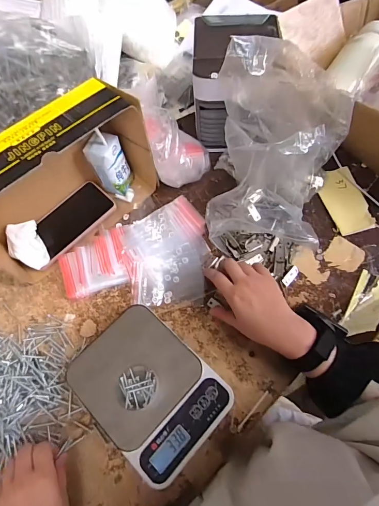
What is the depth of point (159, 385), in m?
0.402
